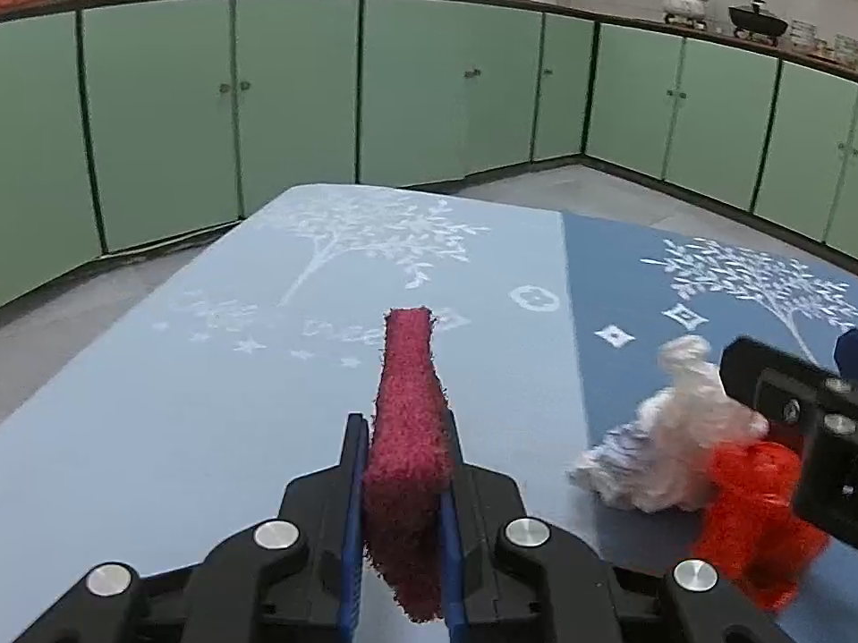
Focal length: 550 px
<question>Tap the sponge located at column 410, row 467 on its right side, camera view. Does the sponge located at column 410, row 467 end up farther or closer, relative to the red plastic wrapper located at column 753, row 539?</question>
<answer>farther</answer>
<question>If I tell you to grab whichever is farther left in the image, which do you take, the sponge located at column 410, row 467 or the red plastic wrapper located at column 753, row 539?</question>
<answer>the sponge</answer>
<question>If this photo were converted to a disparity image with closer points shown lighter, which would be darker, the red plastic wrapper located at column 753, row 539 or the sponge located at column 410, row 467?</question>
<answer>the red plastic wrapper</answer>
